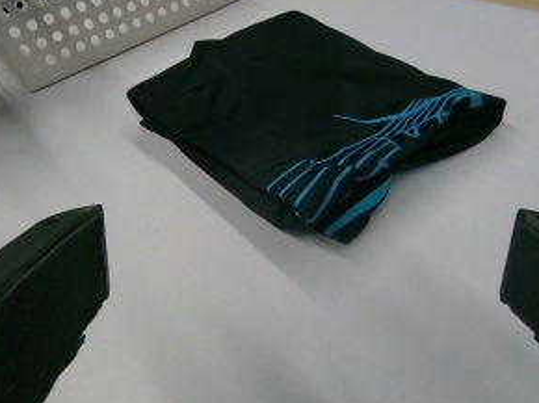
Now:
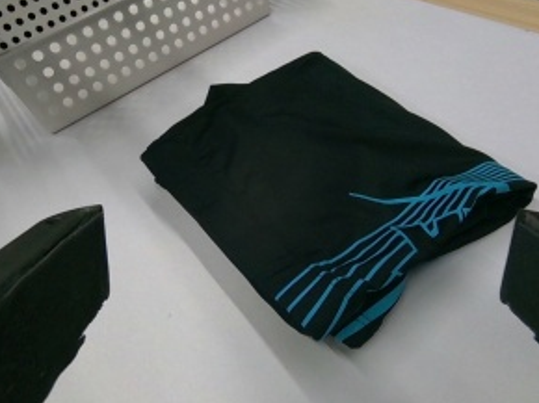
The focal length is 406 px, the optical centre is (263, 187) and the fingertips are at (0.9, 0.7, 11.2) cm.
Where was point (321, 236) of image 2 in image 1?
[309, 146]
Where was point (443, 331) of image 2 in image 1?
[428, 226]
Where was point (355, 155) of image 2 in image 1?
[337, 87]
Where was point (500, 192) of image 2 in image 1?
[474, 105]
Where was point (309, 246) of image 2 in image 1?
[298, 152]
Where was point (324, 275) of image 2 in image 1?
[313, 166]
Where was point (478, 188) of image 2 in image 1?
[454, 96]
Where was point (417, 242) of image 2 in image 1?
[400, 142]
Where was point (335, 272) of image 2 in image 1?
[324, 162]
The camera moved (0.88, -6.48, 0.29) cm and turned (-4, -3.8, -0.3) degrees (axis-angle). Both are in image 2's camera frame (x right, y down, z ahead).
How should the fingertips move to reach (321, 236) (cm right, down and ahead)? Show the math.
In image 1: (309, 146)
Lens distortion: small
Without the rotation = (309, 146) rotated by (4, 3.8, 0.3) degrees = (337, 117)
Disparity in y = 117 - 236 = -119 px
Pixels from centre = 117 - 187 = -70 px
Depth = (focal length · move down - pixels from centre · move ahead) / disparity = (406 · (-6.48) - (-70) · 0.29) / (-119) = (-2630.88 - (-20.3)) / (-119) = -2610.58 / (-119) = 21.9 cm
Right of the camera = (x - centre x) · depth / focal length = (321 - 263) · 21.9 / 406 = 3.1 cm
Down from the camera = (y - centre y) · depth / focal length = (236 - 187) · 21.9 / 406 = 2.6 cm
Offset = (right, down, depth) - fingertips = (3.1, 2.6, 21.9) - (0.9, 0.7, 11.2) = (2.2, 1.9, 10.7) cm
Between the fingers? no
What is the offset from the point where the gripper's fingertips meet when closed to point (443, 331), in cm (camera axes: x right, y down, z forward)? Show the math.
In image 1: (428, 226)
Lens distortion: small
Without the rotation = (428, 226) rotated by (4, 3.8, 0.3) degrees = (459, 199)
Disparity in y = 199 - 331 = -132 px
Pixels from centre = 199 - 187 = 12 px
Depth = (focal length · move down - pixels from centre · move ahead) / disparity = (406 · (-6.48) - 12 · 0.29) / (-132) = (-2630.88 - 3.48) / (-132) = -2634.36 / (-132) = 20.0 cm
Right of the camera = (x - centre x) · depth / focal length = (443 - 263) · 20.0 / 406 = 8.9 cm
Down from the camera = (y - centre y) · depth / focal length = (331 - 187) · 20.0 / 406 = 7.1 cm
Offset = (right, down, depth) - fingertips = (8.9, 7.1, 20.0) - (0.9, 0.7, 11.2) = (8.0, 6.4, 8.8) cm
Between the fingers? no
